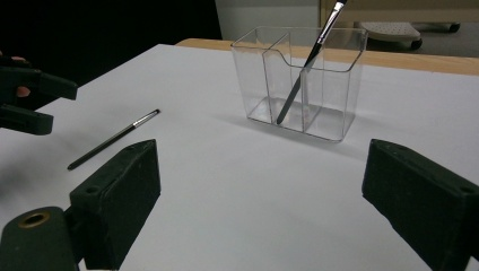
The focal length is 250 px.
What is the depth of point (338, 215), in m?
0.204
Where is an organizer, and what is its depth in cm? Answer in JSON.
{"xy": [271, 50], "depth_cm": 23.8}
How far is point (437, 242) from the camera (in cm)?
6.8
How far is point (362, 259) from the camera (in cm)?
17.6
